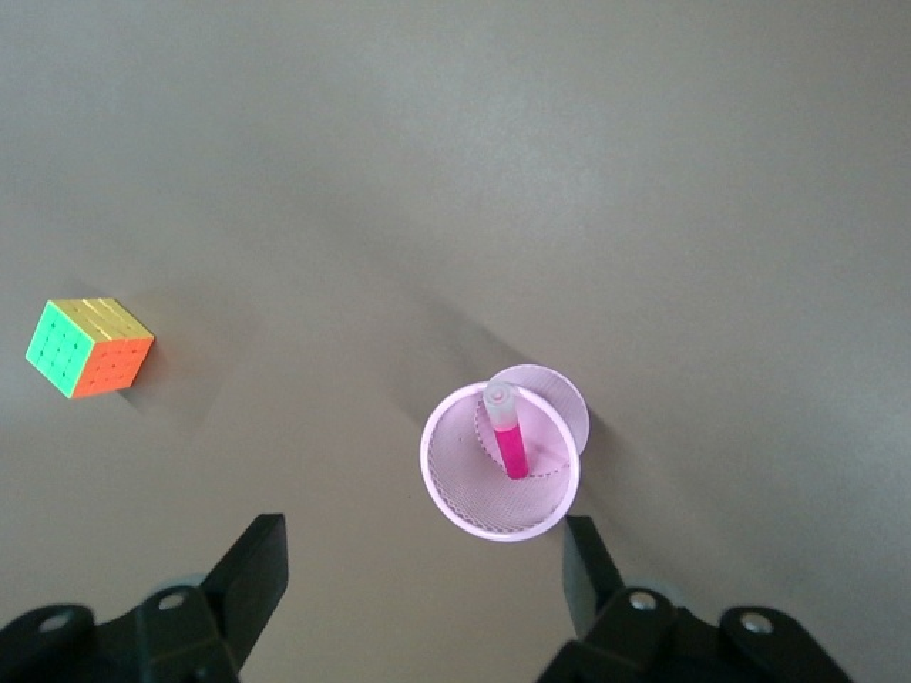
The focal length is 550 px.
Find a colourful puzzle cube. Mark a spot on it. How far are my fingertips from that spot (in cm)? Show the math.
Where the fingertips would meet: pixel (424, 556), depth ≈ 16.4 cm
Colourful puzzle cube: pixel (90, 347), depth ≈ 43.9 cm
Ahead = object depth - fingertip depth = 43.9 - 16.4 = 27.5 cm
Right of the fingertips ≈ -28.5 cm
Down from the fingertips ≈ -6.2 cm
Total distance = √(ahead² + right² + down²) = √(27.5² + (-28.5)² + (-6.2)²) = 40.1 cm
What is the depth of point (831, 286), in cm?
32.4
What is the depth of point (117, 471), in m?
0.527
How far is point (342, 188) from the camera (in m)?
0.418
